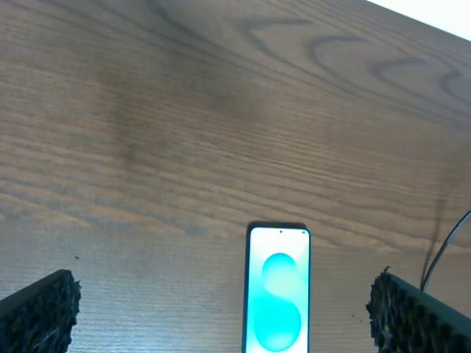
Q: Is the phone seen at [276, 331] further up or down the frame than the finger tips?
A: In the frame, the phone seen at [276, 331] appears further down.
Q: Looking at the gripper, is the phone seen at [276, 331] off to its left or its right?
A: right
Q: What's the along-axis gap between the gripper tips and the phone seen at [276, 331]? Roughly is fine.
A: Around 0.16 meters to go.
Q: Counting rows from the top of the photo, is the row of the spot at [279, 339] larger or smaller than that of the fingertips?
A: The row number is larger for the spot at [279, 339].
